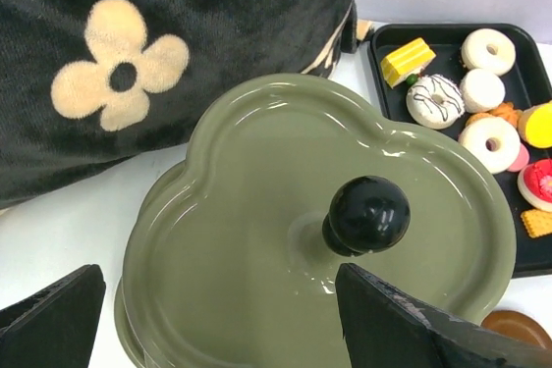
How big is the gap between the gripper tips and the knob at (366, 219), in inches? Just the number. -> 2.2
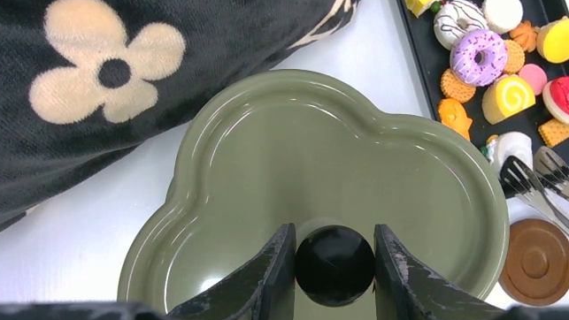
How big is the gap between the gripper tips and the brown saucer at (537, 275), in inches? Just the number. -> 16.9
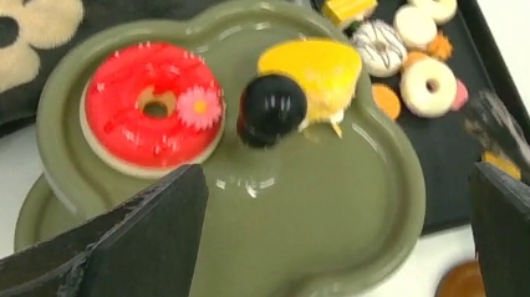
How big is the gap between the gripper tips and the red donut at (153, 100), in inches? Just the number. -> 5.9
